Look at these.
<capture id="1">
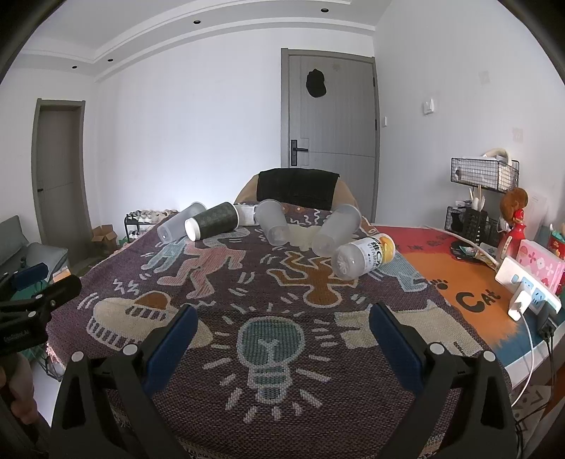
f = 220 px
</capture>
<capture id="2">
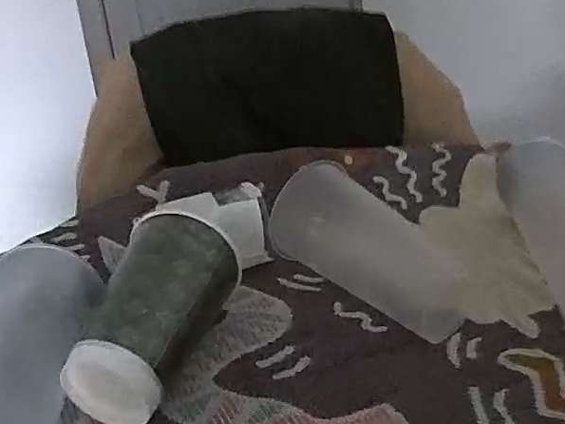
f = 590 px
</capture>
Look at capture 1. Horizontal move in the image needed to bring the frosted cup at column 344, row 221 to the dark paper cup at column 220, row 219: left.
